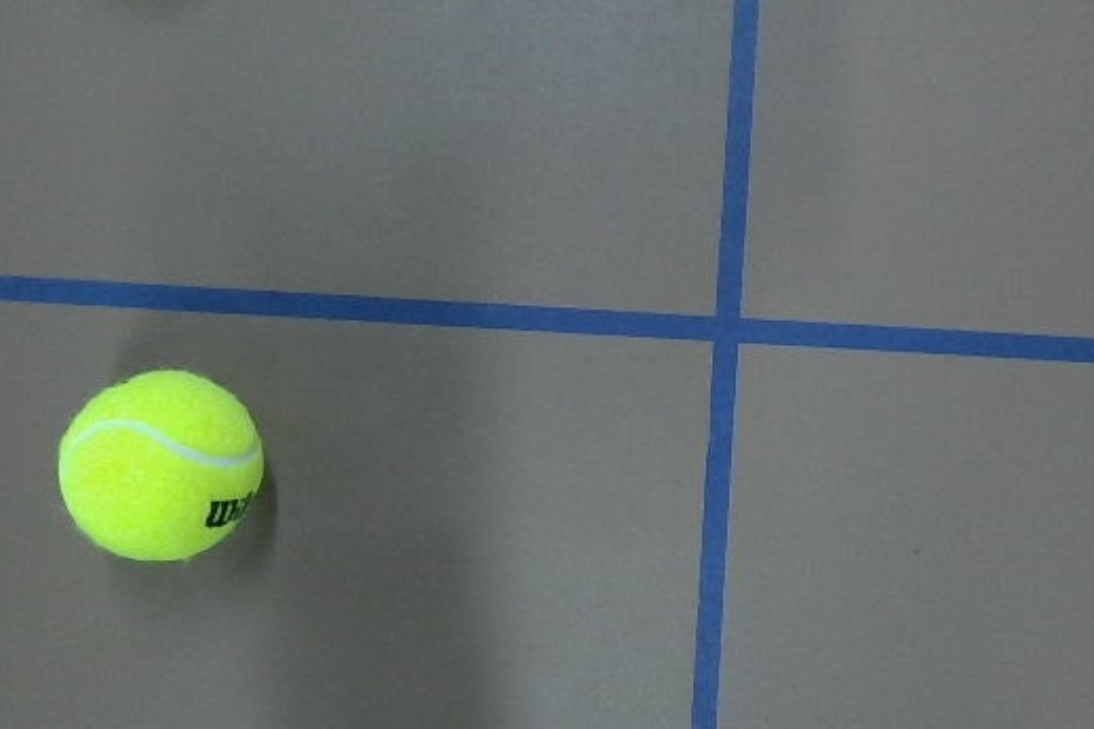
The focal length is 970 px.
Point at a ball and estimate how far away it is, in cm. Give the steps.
Pixel: (161, 454)
Edge pixels: (120, 385), (203, 550)
Apparent span = sqrt((203 - 120)^2 + (550 - 385)^2) = 185 px
Physical span ≈ 6.4 cm
Distance = focal length * physical span / apparent span = 970 * 6.4 / 185 = 33.6 cm
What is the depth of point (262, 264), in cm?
39.0
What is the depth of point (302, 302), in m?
0.390
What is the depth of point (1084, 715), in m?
0.390
